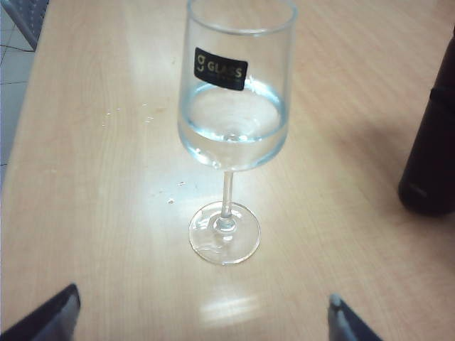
How far in the gripper's pointing direction does the black thermos cup lie beyond the fingertips, in meters? Reply in plain English.

Something like 0.22 m.

Is the black thermos cup located at the right of the gripper, in this picture? Answer yes or no.

yes

